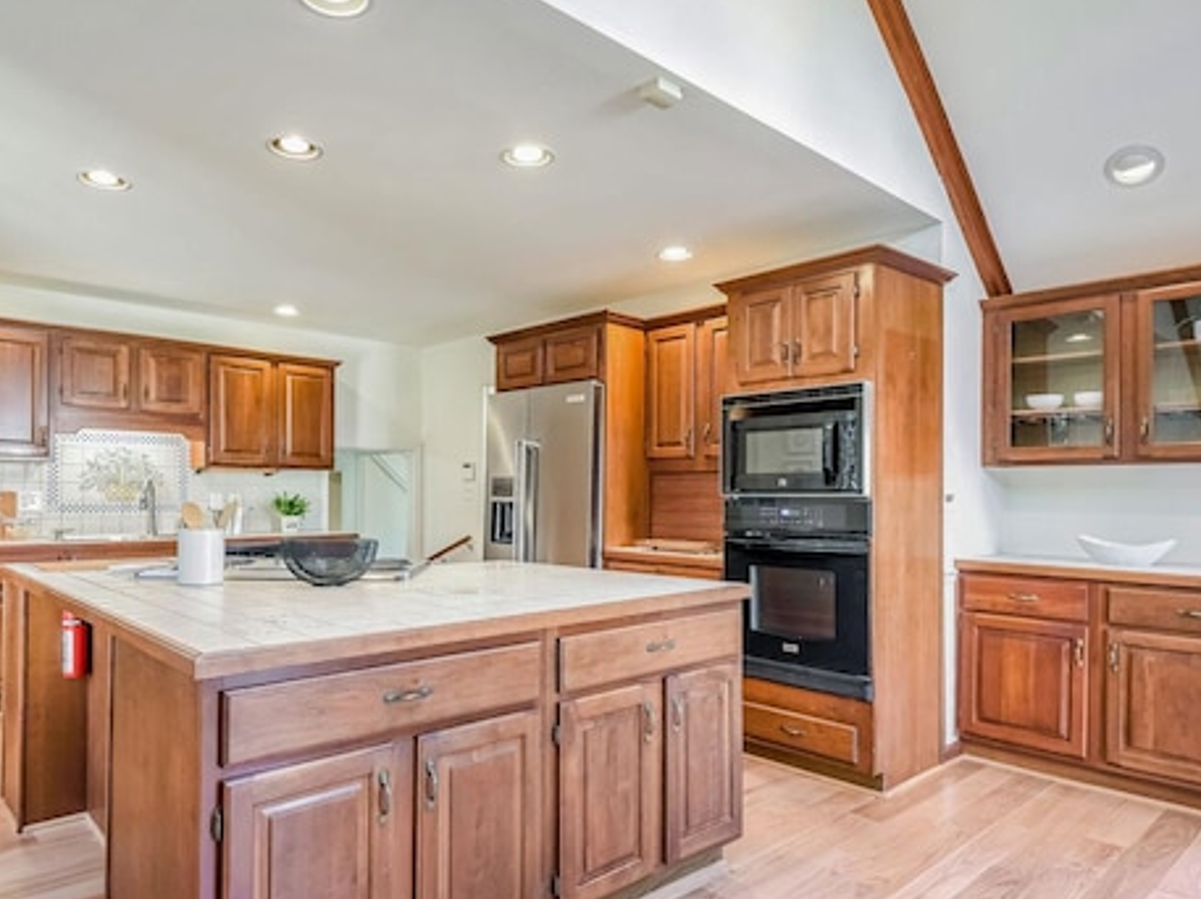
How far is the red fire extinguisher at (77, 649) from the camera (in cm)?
238.5
